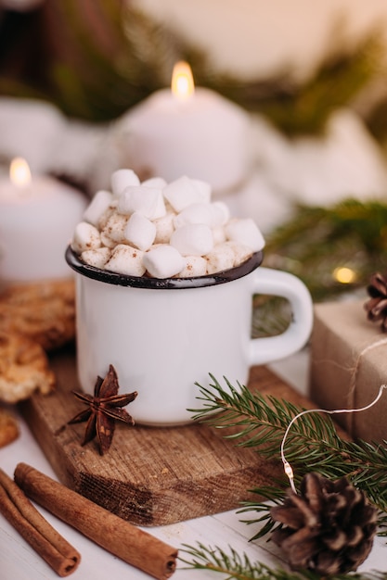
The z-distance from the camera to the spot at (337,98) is 78.3cm.
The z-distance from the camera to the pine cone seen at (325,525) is 41.6cm.
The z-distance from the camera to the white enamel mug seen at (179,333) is 47.3cm.
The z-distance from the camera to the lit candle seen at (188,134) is 63.1cm.
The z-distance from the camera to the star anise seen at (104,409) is 47.7cm.
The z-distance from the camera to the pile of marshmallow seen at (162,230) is 47.7cm.
